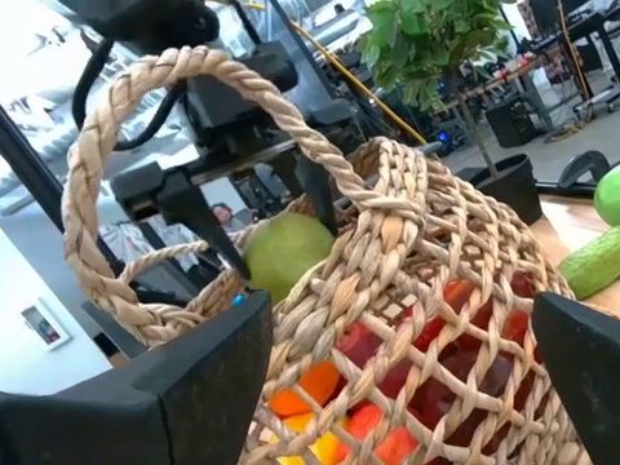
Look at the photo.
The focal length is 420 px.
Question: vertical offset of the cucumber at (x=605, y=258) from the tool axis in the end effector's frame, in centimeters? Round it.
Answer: Down 12 cm.

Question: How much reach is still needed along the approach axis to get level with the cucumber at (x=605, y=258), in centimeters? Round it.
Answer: Approx. 30 cm.

